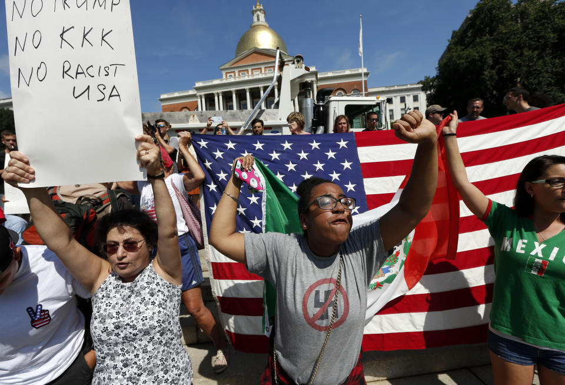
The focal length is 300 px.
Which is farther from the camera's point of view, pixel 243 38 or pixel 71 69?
pixel 243 38

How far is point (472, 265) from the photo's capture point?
2572 mm

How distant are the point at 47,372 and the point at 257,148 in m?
2.10

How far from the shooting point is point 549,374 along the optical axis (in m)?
1.62

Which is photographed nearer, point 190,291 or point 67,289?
point 67,289

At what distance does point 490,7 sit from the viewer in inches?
917

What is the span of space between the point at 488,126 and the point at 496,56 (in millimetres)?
25112

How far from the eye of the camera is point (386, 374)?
259cm

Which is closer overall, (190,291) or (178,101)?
(190,291)

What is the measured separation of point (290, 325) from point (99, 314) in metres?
0.94

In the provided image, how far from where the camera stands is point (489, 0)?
23234 millimetres

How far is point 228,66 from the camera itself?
190 feet

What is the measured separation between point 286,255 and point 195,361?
205 centimetres

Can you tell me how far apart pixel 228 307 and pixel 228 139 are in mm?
1516

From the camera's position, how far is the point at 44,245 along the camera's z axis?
1.65 metres

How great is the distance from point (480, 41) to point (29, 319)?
97.1ft

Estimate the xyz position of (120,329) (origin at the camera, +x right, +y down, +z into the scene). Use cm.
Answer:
(-79, 67, 146)

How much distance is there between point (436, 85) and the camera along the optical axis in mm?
26531

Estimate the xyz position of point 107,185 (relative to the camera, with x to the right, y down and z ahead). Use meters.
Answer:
(-2.04, -0.09, 3.50)

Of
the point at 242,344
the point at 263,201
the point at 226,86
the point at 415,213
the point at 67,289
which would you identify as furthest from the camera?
the point at 226,86

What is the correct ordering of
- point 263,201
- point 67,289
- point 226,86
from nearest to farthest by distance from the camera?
point 67,289, point 263,201, point 226,86

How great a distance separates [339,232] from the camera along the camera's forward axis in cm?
130

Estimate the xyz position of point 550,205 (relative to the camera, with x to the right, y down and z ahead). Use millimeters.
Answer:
(1445, 71, 1613)
